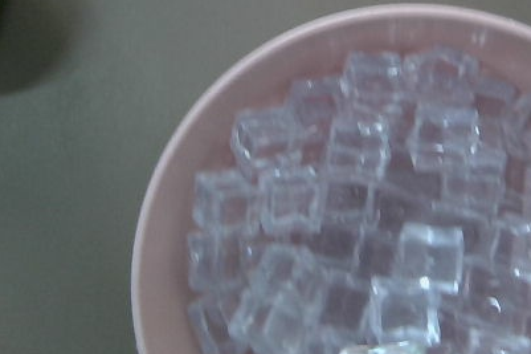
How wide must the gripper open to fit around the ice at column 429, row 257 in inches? 1.0 inches
